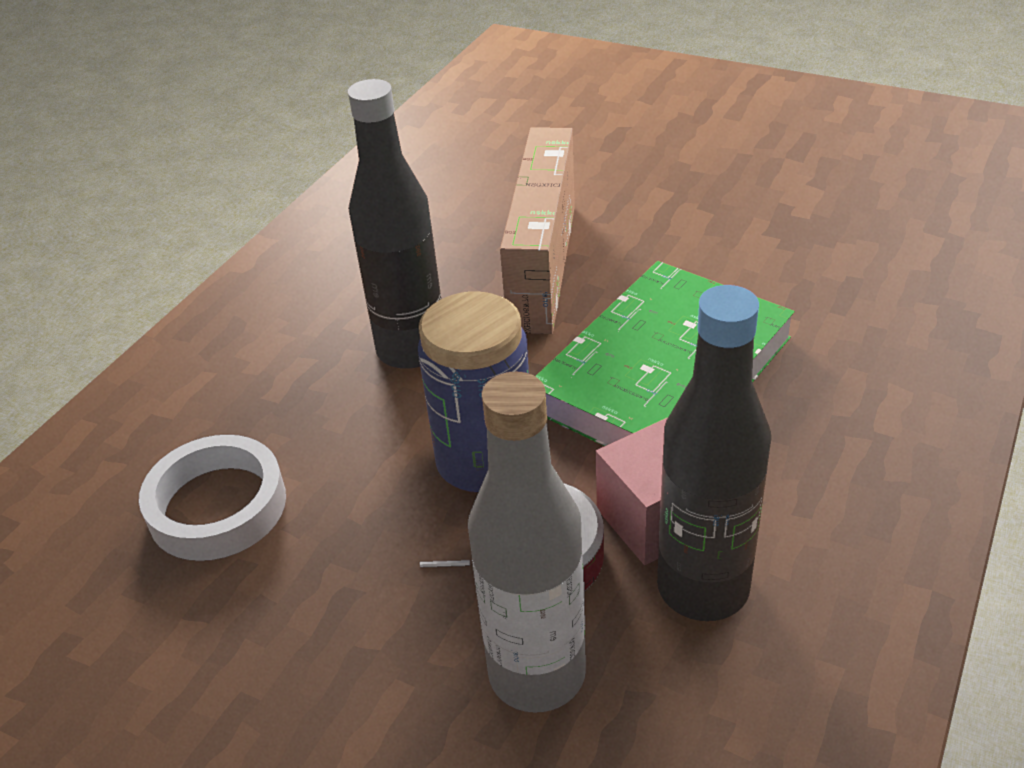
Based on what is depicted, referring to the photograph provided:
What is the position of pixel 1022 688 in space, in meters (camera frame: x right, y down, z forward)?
(0.677, 0.404, 1.443)

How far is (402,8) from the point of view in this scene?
3.193 m

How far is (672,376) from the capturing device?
81.7 cm

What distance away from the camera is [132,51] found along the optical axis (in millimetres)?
3089

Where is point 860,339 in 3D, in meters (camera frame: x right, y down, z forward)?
(0.281, -0.036, 0.876)

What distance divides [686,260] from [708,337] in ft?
1.399

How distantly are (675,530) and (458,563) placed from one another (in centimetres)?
16.1

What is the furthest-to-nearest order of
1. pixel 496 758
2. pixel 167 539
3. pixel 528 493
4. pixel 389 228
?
pixel 389 228 → pixel 167 539 → pixel 496 758 → pixel 528 493

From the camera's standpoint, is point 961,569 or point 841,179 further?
point 841,179

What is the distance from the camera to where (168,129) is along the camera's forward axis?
2.734m

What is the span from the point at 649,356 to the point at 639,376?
0.024m

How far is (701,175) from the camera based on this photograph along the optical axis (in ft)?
3.515

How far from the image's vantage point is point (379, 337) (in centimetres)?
87.3

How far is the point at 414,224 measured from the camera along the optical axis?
800mm

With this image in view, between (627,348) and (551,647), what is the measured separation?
30.3 cm

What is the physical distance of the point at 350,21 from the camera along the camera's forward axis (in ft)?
10.327

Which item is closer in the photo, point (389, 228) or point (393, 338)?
point (389, 228)
